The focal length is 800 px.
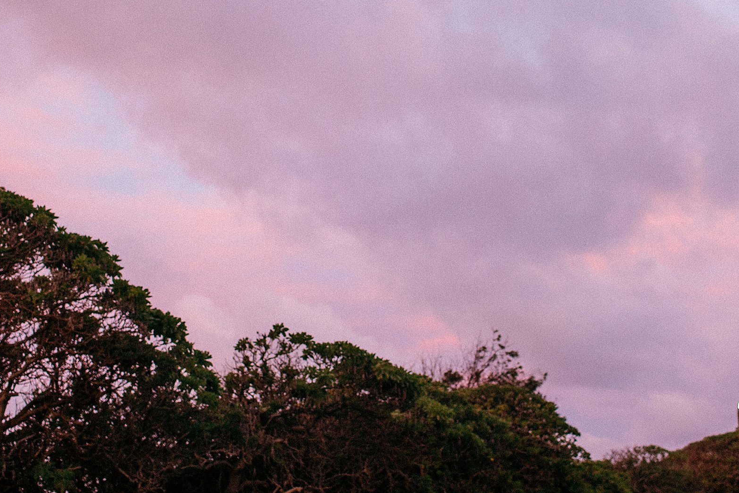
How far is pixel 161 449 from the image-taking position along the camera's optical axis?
1561 cm

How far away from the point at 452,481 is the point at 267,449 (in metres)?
7.05

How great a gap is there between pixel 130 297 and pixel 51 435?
2.73 metres

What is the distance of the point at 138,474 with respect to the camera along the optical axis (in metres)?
15.2

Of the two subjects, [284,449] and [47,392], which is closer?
[47,392]

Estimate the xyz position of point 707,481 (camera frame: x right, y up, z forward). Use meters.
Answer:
(13.09, -9.08, 31.11)

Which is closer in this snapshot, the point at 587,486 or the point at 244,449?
the point at 244,449

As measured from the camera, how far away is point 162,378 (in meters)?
15.1

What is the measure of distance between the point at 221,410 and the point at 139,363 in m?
2.68

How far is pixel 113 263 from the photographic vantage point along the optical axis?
14.6m

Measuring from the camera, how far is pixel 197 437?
16299mm

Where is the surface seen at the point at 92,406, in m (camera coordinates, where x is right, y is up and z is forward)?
(-4.91, -2.83, 14.52)

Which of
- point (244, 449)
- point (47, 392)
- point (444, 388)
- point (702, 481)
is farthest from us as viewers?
point (702, 481)

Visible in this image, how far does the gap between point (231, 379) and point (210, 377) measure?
6.07 feet

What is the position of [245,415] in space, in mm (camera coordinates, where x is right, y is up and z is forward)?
(-2591, -3540, 17123)

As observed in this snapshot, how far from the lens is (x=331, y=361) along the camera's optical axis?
62.8ft

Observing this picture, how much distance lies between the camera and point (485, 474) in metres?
23.1

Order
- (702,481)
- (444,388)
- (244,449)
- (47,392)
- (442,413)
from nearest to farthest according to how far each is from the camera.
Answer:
(47,392)
(244,449)
(442,413)
(444,388)
(702,481)

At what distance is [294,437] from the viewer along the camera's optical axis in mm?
17701

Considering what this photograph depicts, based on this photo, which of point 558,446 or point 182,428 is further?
point 558,446

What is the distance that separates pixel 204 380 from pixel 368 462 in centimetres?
586

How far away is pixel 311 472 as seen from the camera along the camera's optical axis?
18.0m

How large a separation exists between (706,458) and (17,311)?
28871mm
